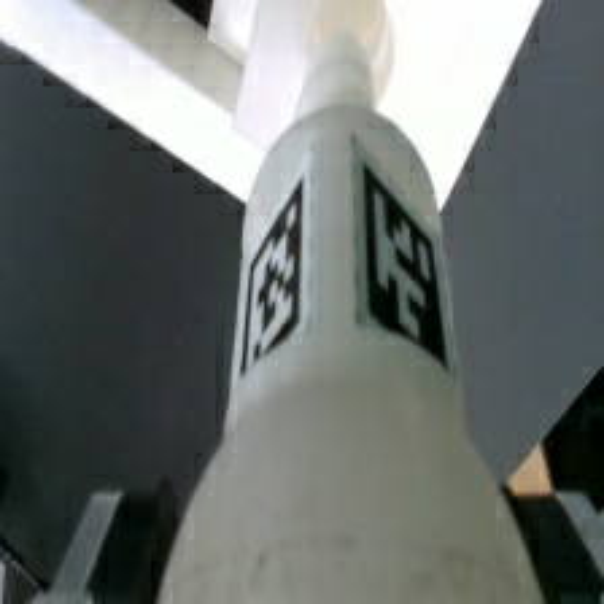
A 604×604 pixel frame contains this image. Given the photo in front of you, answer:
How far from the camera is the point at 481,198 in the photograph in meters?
0.217

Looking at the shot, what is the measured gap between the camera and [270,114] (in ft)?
0.464

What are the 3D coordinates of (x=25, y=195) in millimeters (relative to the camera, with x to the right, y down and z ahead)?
(-146, -30, 221)

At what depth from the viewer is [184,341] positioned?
0.260 m

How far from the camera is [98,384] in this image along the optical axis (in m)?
0.276

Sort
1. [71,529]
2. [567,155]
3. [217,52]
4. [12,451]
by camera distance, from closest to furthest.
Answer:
[217,52], [567,155], [12,451], [71,529]

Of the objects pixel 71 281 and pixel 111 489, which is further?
pixel 111 489

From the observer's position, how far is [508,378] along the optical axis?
0.878 feet

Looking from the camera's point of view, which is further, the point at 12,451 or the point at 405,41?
the point at 12,451

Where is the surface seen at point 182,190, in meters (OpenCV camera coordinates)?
(-0.064, -0.031, 0.218)

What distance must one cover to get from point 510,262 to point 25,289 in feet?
0.898

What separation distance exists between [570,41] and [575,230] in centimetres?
6.3

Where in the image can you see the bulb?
[338, 324]

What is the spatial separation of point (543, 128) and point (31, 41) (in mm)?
218

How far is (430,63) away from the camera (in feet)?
0.520

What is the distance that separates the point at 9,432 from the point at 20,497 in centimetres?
4.6

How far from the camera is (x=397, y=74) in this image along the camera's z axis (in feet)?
0.523

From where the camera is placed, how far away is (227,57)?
0.602ft
